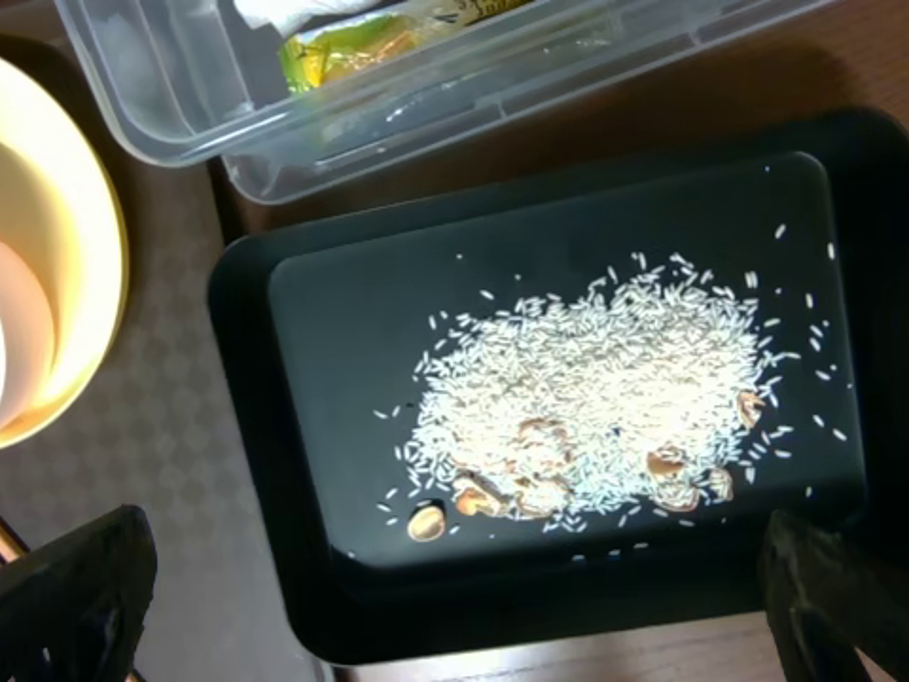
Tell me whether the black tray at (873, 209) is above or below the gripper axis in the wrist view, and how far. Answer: up by 1.8 cm
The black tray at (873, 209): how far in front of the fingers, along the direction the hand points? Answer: 16.7 cm
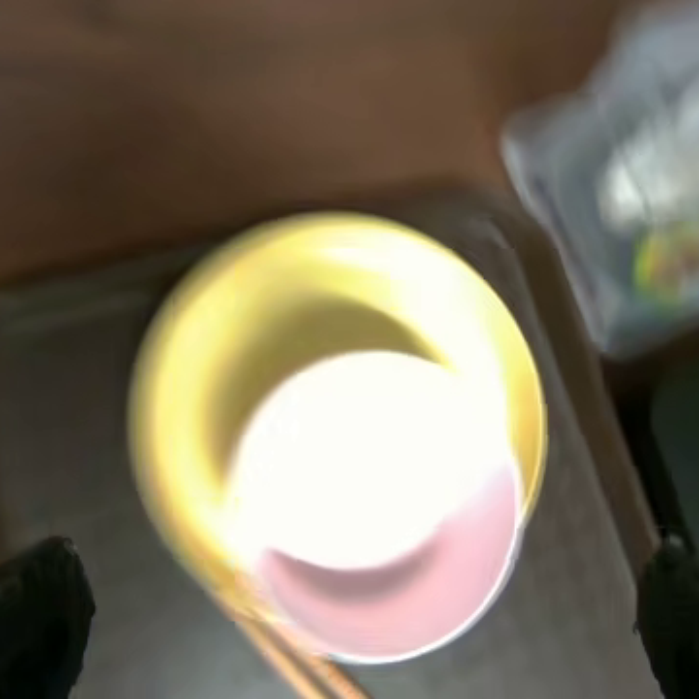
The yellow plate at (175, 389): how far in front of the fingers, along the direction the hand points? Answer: 16.2 cm
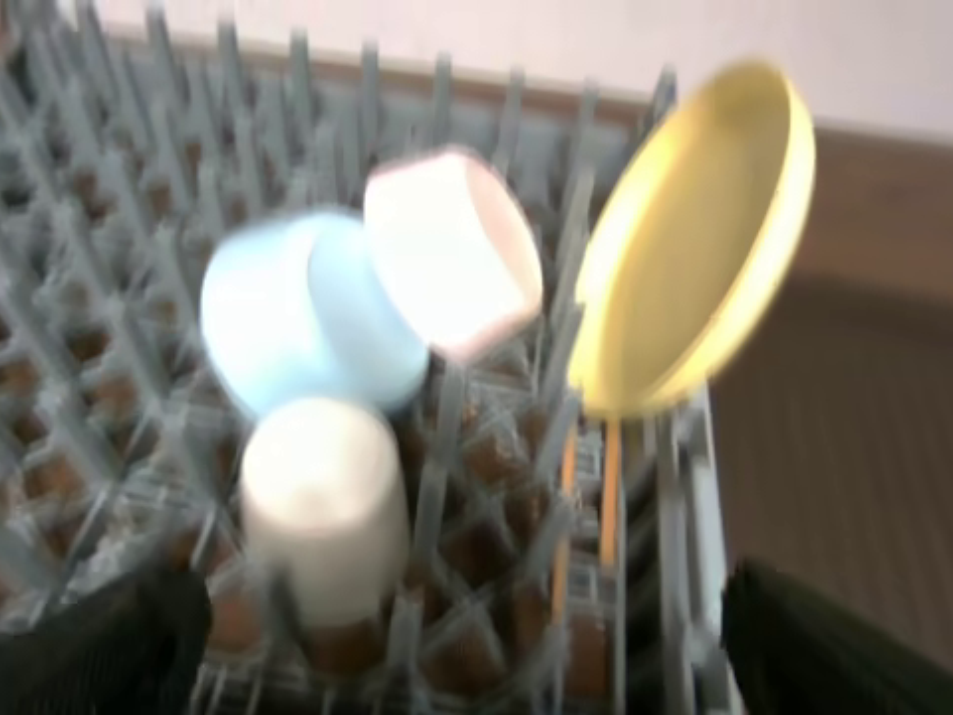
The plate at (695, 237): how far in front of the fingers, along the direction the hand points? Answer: 26.2 cm
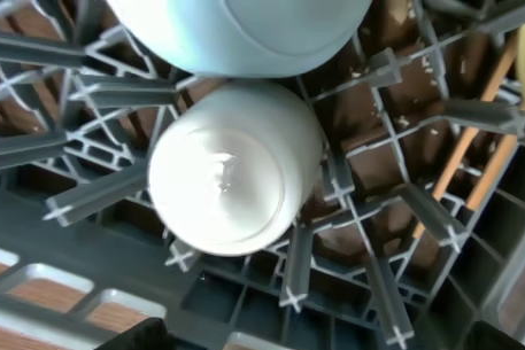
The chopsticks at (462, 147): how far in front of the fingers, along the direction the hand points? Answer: 14.4 cm
